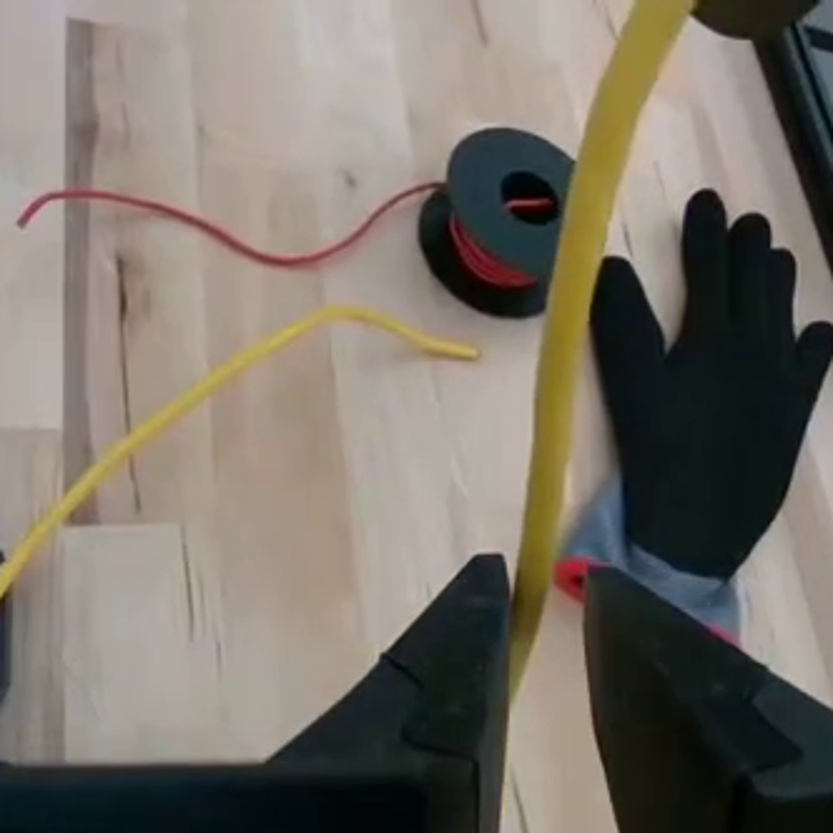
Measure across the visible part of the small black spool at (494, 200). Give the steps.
Physical size: about 7.1 cm
Edge pixels: (472, 308), (509, 129)
Size in the image = sqrt((509 - 472)^2 + (308 - 129)^2) = 183 px
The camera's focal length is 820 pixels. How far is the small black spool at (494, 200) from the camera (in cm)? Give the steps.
Distance = focal length * physical size / size in the image = 820 * 7.1 / 183 = 31.8 cm
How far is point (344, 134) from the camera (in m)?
0.33
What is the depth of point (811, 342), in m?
0.38
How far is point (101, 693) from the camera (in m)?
0.23
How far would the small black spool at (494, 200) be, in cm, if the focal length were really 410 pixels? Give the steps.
Distance = focal length * physical size / size in the image = 410 * 7.1 / 183 = 15.9 cm
